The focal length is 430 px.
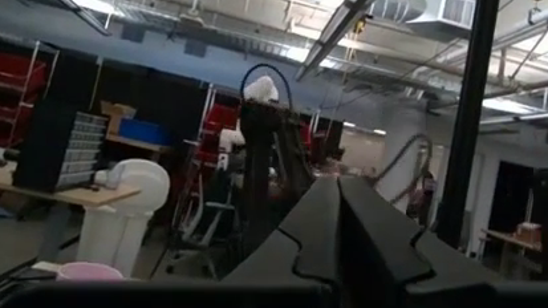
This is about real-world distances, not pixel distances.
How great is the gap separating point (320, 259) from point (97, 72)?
170.24 inches

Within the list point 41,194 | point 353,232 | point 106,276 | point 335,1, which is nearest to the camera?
point 353,232

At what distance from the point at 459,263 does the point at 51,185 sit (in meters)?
2.048

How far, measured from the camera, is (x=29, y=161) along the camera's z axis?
1864 millimetres

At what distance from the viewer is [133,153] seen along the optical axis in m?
3.731

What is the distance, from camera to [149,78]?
401.3 centimetres

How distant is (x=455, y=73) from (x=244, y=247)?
3959 millimetres

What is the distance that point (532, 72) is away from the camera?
3.824m

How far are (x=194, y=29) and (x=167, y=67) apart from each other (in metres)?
0.469

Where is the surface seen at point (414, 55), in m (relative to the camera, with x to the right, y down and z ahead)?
(1.407, -0.988, 4.151)

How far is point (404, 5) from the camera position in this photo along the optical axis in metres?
3.138

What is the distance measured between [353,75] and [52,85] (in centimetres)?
296.6

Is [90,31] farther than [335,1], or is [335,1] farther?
[90,31]

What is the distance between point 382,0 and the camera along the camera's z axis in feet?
10.290

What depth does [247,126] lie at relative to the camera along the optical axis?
820 millimetres

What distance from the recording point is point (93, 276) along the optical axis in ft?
2.107

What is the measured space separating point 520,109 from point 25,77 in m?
4.772

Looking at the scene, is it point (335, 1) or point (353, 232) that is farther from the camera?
point (335, 1)

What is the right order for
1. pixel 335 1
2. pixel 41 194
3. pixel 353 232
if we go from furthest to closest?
pixel 335 1
pixel 41 194
pixel 353 232

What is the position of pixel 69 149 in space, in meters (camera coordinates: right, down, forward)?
(-0.883, -0.024, 1.920)

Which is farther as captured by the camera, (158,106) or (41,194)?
(158,106)

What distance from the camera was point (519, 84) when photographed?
12.481 feet

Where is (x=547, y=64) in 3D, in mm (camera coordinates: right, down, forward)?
(2463, -803, 3645)
